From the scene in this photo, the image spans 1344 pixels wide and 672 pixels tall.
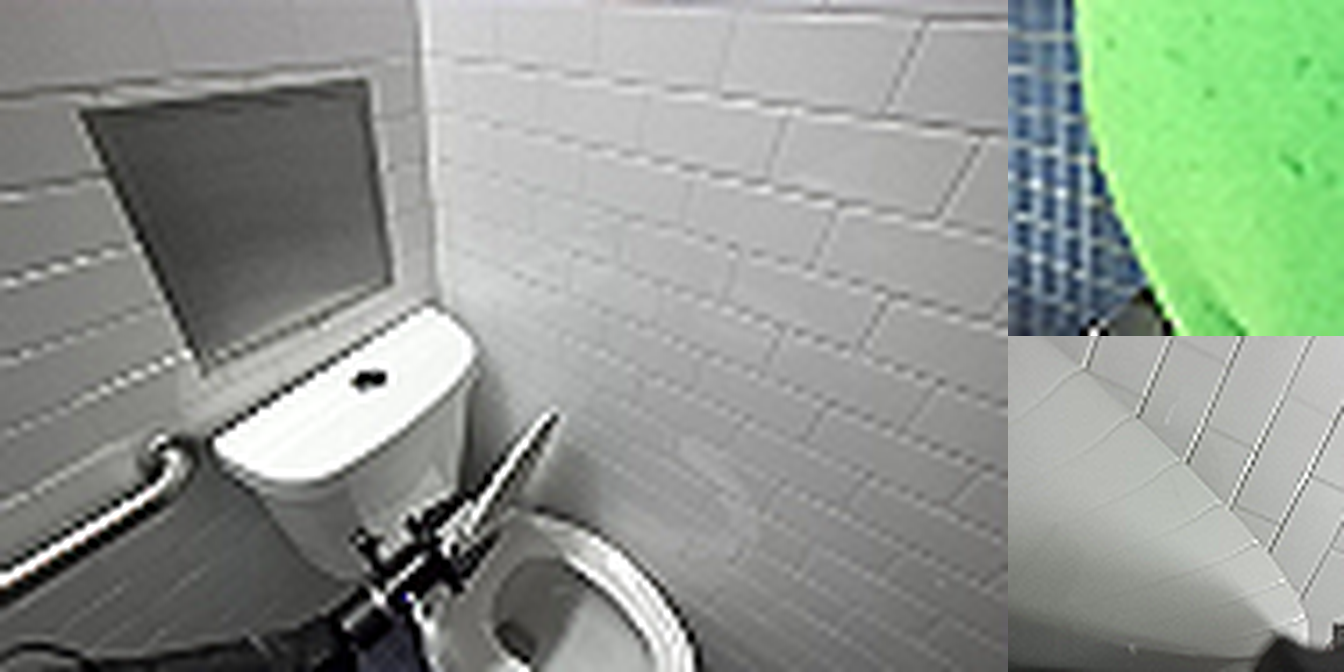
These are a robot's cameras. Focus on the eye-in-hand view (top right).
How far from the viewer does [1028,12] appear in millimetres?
1014

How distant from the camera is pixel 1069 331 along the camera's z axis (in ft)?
3.473

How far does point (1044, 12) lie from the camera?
98.8 cm

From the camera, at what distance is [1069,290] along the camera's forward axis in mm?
1045
